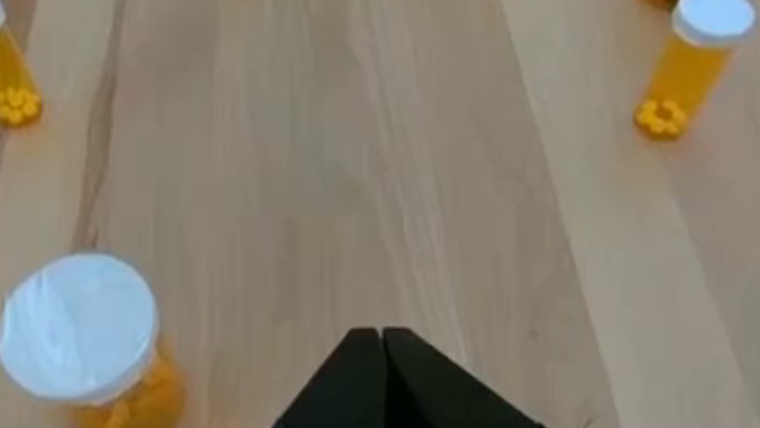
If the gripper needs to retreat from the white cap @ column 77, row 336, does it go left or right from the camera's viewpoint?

Right.

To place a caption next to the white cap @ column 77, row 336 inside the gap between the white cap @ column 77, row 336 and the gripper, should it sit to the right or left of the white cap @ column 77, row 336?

Right.

